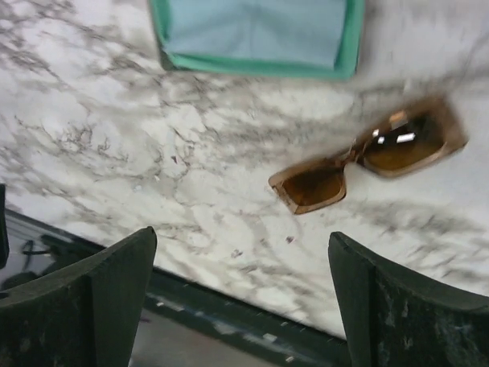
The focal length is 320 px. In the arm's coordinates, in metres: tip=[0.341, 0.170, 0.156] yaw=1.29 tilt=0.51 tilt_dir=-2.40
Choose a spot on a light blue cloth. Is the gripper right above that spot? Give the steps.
Light blue cloth: pixel (297, 31)
Going straight down, the gripper lands at: (321, 127)
Offset right in the picture ≈ -0.021 m
Offset up in the picture ≈ 0.070 m
Picture right, in the arm's axes = (cos(yaw), sin(yaw)) = (cos(1.29), sin(1.29)) = (0.277, 0.961)
Picture up, in the arm's axes = (-sin(yaw), cos(yaw)) = (-0.961, 0.277)
Move = offset right · picture right + offset up · picture up = -0.021 · (0.277, 0.961) + 0.070 · (-0.961, 0.277) = (-0.073, -0.001) m
Goal = tip + move = (0.341, 0.170) + (-0.073, -0.001) = (0.268, 0.169) m
Distance to move = √((-0.073)² + (-0.001)²) = 0.073 m
Lined up (within 0.02 m)? 0.073 ≥ 0.02, so no
